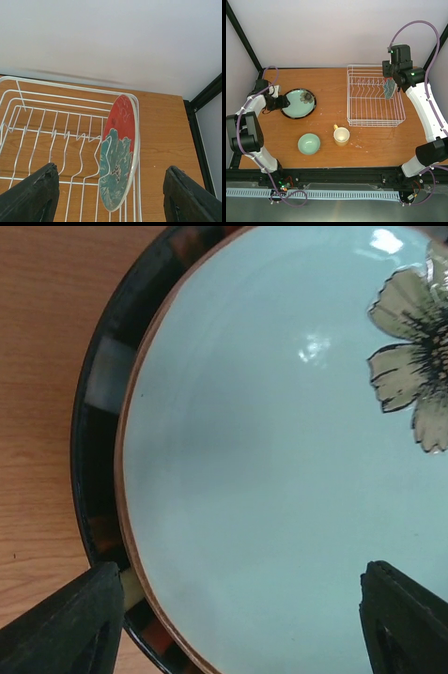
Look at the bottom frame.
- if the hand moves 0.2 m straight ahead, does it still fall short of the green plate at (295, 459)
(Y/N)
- N
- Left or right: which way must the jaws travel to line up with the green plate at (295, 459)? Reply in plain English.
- To reach the green plate at (295, 459), the hand has to go right.
